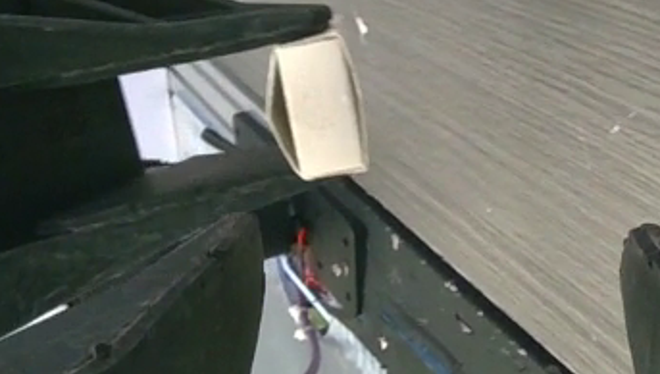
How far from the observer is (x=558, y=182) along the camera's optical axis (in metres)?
0.32

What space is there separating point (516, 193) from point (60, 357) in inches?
11.16

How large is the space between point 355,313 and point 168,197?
13.73 inches

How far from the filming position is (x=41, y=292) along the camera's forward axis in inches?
7.69

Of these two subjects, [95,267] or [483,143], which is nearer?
[95,267]

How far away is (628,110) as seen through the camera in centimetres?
27.3

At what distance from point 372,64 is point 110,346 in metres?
0.36

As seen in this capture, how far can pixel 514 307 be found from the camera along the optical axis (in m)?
0.37

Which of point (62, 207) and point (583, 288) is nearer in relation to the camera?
point (62, 207)

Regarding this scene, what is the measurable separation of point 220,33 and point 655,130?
0.15 meters

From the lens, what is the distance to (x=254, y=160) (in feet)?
0.69

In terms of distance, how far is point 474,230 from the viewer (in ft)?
1.28

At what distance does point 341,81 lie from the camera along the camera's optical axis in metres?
0.18

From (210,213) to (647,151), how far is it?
0.15 m

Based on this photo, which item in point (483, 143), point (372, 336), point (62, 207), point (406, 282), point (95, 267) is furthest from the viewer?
point (372, 336)

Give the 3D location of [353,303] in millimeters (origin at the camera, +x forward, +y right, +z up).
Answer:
(536, 16, -73)

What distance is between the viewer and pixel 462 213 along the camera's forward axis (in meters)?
0.40

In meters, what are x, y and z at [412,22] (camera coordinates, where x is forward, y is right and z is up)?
(0.390, 0.040, 0.078)

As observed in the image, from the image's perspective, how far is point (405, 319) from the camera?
0.48 m

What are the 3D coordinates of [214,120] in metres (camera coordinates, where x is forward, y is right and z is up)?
(0.737, -0.096, 0.058)

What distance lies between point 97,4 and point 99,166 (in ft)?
0.16

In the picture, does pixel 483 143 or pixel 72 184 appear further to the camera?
pixel 483 143

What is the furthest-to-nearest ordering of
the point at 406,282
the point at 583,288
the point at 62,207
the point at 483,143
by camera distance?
1. the point at 406,282
2. the point at 483,143
3. the point at 583,288
4. the point at 62,207
